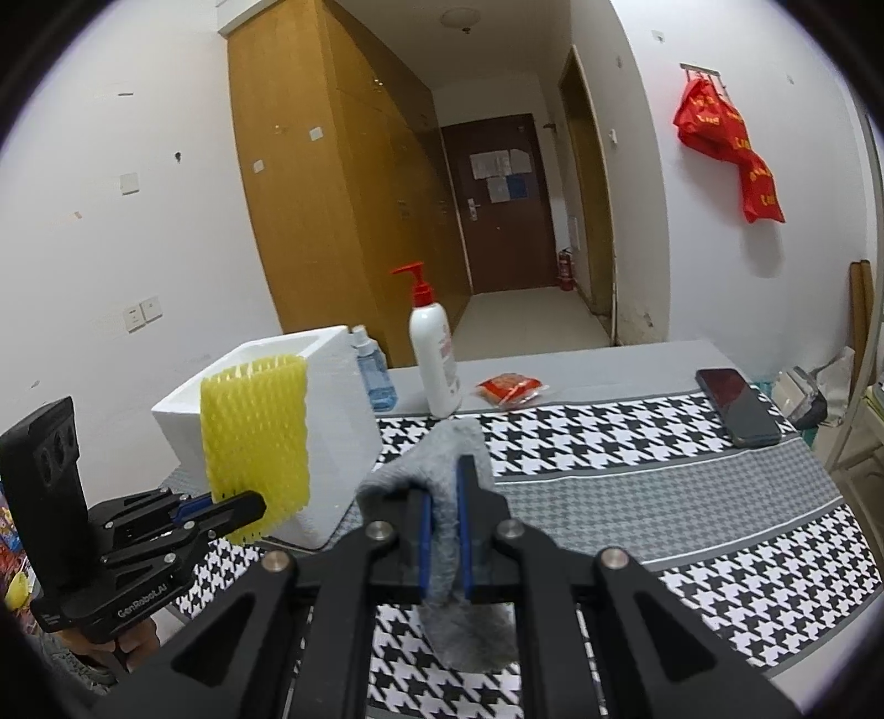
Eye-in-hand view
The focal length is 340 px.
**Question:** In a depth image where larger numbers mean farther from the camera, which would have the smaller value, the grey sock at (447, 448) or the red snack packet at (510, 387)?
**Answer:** The grey sock.

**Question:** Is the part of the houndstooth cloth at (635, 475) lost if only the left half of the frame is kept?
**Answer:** Yes.

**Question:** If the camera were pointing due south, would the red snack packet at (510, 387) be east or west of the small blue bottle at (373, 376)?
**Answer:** West.

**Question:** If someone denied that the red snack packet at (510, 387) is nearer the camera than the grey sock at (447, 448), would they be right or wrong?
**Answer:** Right.

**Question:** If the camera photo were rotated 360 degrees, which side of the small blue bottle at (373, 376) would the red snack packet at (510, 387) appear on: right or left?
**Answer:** Right.

